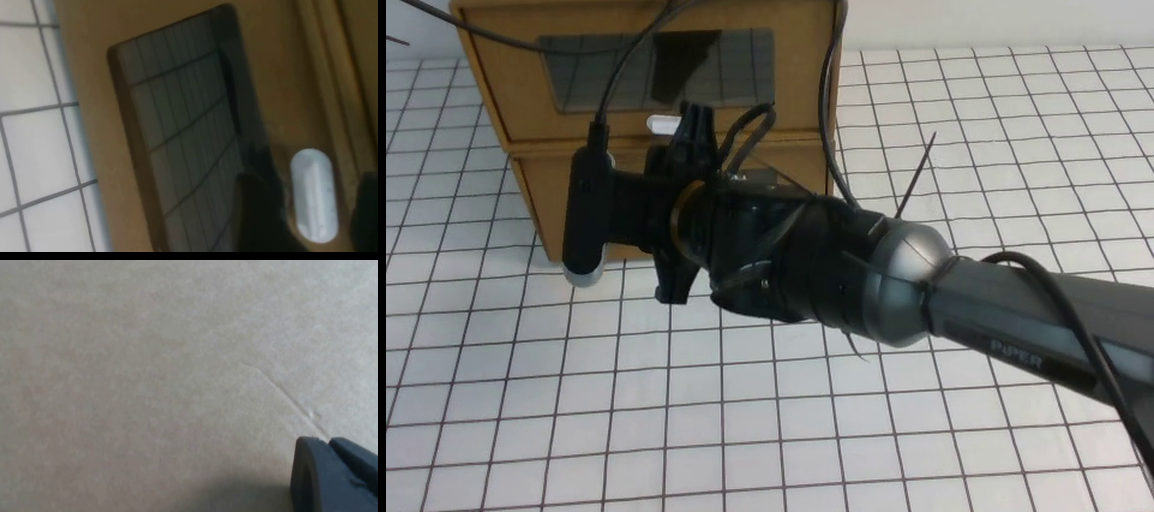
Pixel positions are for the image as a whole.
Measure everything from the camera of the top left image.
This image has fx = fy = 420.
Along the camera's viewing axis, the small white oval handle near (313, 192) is 0.17m out.
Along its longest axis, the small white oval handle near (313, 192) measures 0.04m.
